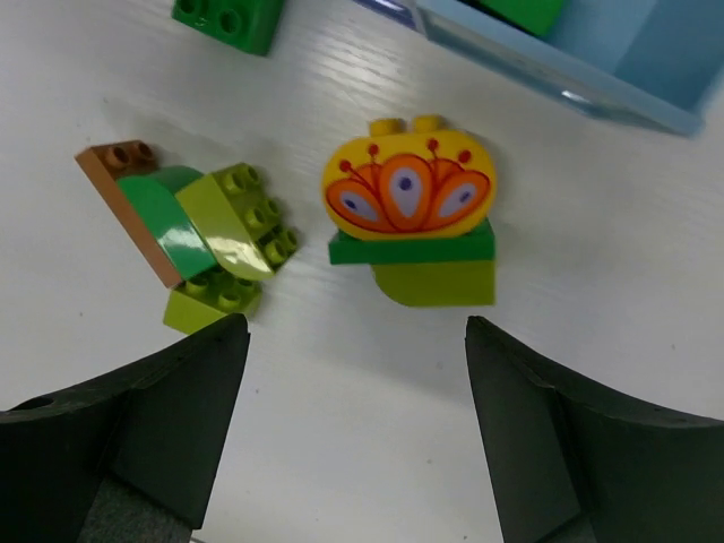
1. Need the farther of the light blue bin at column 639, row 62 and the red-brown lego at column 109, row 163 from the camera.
The red-brown lego.
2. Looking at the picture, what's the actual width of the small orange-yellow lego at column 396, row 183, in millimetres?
Around 38 mm.
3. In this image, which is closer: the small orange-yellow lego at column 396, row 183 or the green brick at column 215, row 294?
The small orange-yellow lego.
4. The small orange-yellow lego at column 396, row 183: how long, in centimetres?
Around 6.2 cm.
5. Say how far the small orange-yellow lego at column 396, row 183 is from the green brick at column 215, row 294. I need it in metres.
Around 0.096 m.
